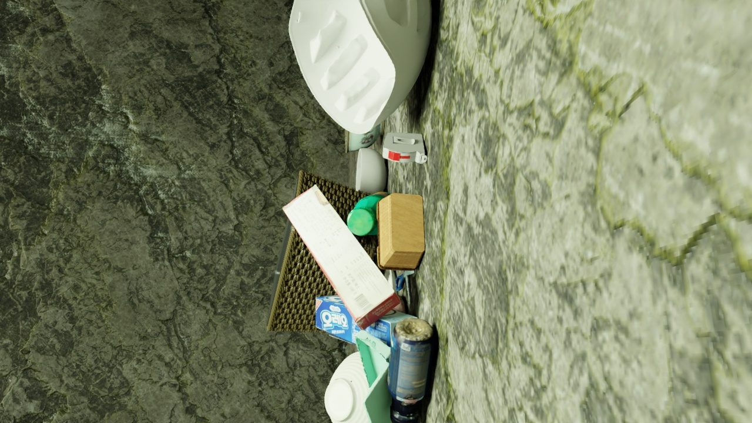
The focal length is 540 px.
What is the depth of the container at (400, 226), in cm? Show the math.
Opposite edges: (400, 193), (400, 270)
Actual size ~ 11.4 cm
Size in pixels = 270 - 193 = 77 px
Depth = focal length * actual size / size in pixels = 540 * 11.4 / 77 = 79.9 cm
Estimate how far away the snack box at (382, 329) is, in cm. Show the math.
Opposite edges: (316, 298), (403, 319)
Actual size ~ 14.7 cm
Size in pixels = sqrt((403 - 316)**2 + (319 - 298)**2) = 89 px
Depth = focal length * actual size / size in pixels = 540 * 14.7 / 89 = 89.2 cm
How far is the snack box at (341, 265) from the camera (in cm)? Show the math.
Opposite edges: (301, 193), (382, 316)
Actual size ~ 23.6 cm
Size in pixels = sqrt((382 - 301)**2 + (316 - 193)**2) = 147 px
Depth = focal length * actual size / size in pixels = 540 * 23.6 / 147 = 86.7 cm
